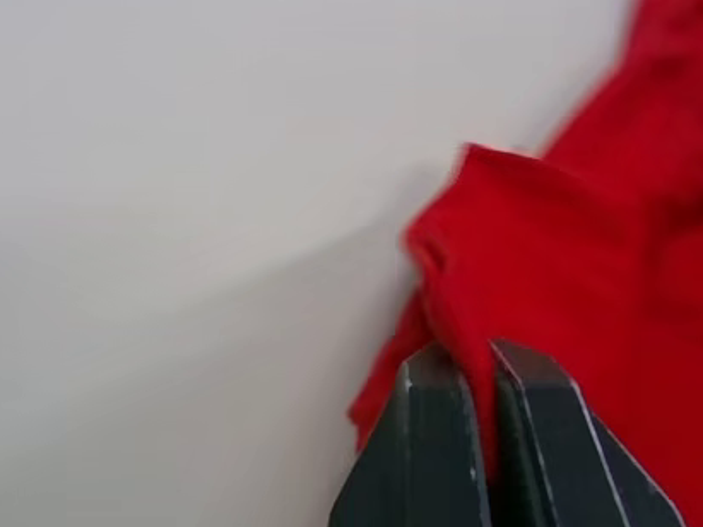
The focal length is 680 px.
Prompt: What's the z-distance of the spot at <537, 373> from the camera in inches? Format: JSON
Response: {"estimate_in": 2.9}

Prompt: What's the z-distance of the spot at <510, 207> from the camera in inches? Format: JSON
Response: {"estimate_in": 5.9}

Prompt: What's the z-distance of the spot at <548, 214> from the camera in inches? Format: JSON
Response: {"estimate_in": 5.9}

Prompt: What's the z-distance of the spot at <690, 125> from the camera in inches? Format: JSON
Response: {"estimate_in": 7.2}

